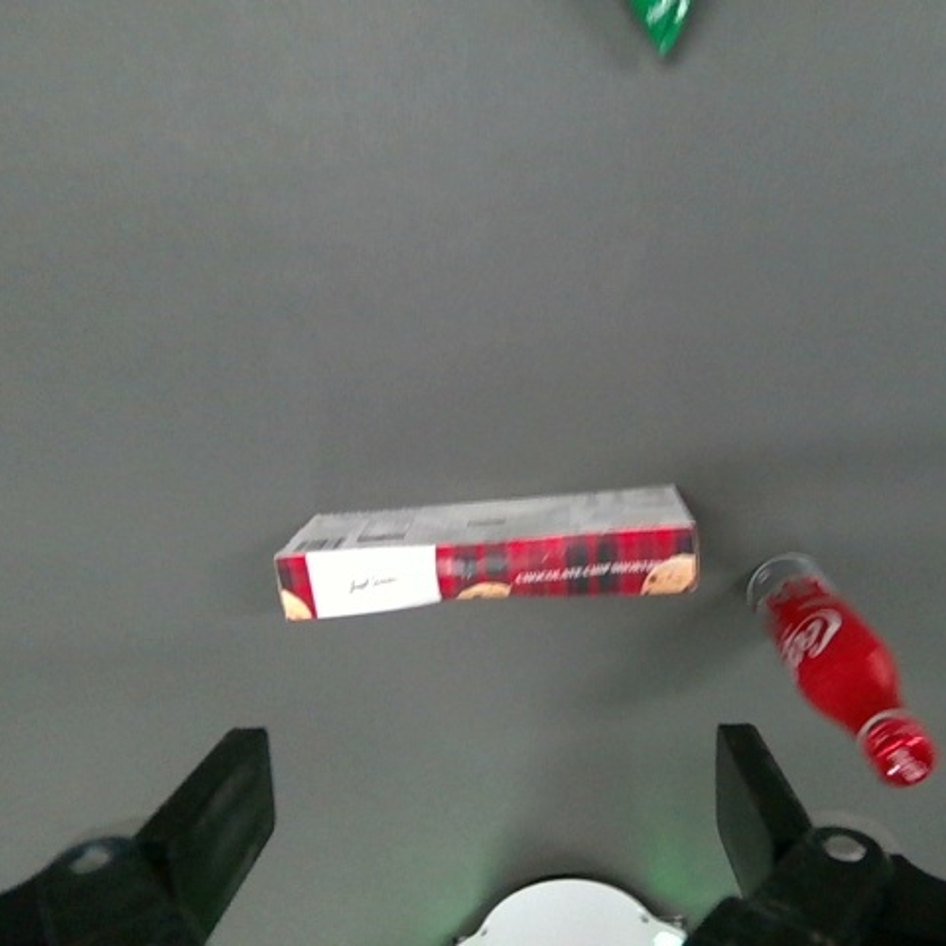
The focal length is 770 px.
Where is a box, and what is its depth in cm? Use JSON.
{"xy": [489, 574], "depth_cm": 42.3}
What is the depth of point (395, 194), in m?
0.449
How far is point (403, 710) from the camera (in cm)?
55.0
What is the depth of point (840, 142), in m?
0.441
